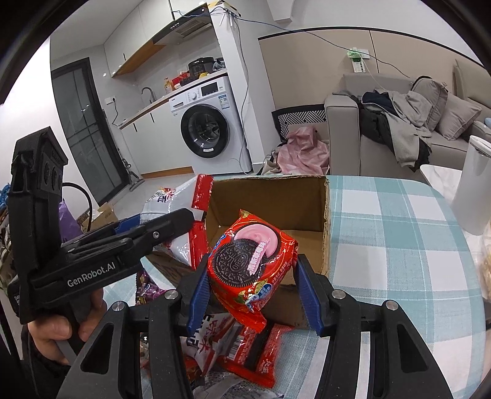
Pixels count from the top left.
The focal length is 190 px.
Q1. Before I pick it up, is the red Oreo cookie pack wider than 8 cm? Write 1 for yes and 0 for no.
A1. 0

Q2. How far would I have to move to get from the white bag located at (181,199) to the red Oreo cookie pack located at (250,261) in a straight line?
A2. about 8.8 cm

